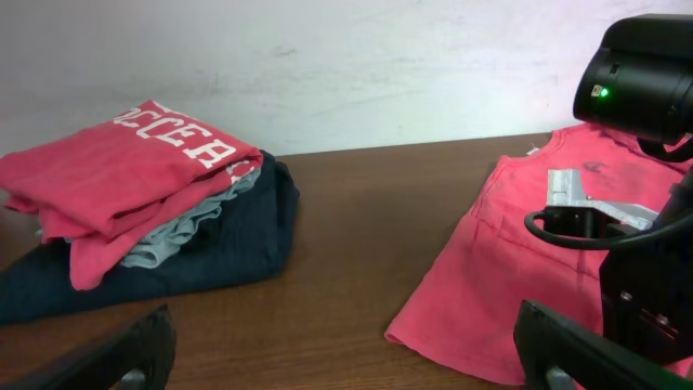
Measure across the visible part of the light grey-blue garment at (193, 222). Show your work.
Actual span ≈ 16.9 cm
Edge pixels: (128, 266), (255, 181)
Span in the image = √((255 − 128)² + (266 − 181)²) = 153 px
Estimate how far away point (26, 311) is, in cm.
31.2
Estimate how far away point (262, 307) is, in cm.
32.3
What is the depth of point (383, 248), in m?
0.39
